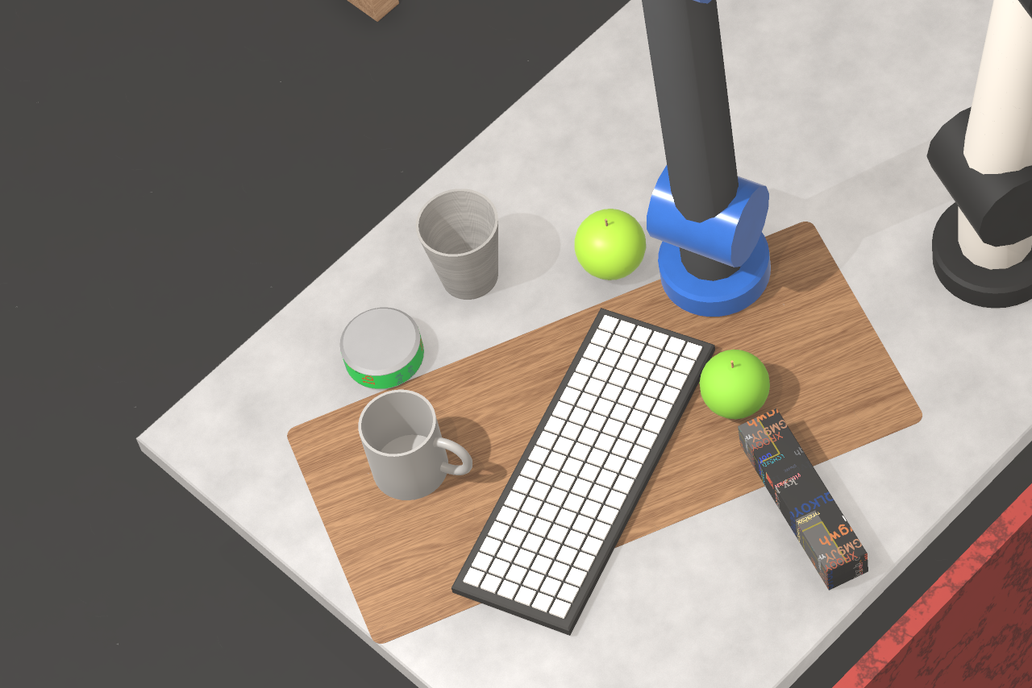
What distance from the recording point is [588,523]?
2.984m

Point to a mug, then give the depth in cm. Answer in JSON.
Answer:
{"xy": [407, 445], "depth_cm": 307.6}

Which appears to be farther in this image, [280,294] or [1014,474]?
[280,294]

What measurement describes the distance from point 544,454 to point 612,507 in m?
0.094

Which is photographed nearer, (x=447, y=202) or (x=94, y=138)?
(x=447, y=202)

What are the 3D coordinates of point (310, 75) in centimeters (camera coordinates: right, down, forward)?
(-30.1, -39.3, 436.2)

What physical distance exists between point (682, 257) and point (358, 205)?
1189 millimetres

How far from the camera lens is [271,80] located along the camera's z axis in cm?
436.6

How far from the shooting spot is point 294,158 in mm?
4282

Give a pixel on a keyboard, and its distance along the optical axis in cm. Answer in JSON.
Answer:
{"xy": [584, 471], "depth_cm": 301.7}

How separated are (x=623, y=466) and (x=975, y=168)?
46.1 centimetres

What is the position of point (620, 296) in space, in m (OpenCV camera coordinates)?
(0.110, -0.051, 3.149)

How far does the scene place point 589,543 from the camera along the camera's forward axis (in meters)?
2.971

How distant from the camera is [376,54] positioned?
4368 mm

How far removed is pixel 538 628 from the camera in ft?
9.663

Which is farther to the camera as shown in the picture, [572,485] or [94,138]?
[94,138]

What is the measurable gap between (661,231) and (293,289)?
1200mm

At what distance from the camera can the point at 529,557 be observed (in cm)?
297.1

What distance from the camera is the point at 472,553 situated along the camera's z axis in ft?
9.794
